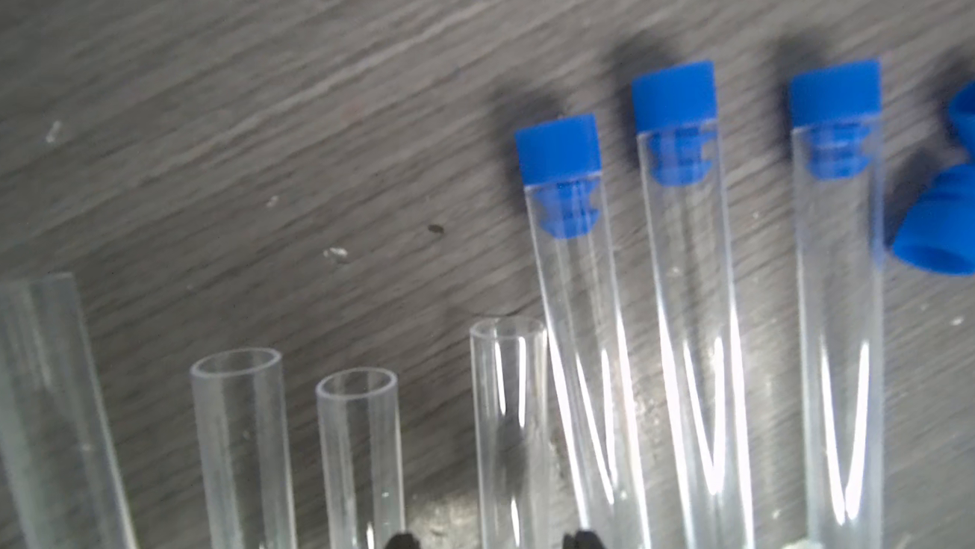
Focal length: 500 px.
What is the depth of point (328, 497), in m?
0.108
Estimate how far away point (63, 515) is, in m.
0.100
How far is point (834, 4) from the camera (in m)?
0.106
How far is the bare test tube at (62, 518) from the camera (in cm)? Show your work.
Physical size ≈ 2.0 cm
Opposite edges: (22, 528), (125, 503)
Size in pixels = √((125 − 22)² + (528 − 503)²) = 106 px
Distance from the camera = focal length × physical size / size in pixels = 500 × 2.0 / 106 = 9.4 cm
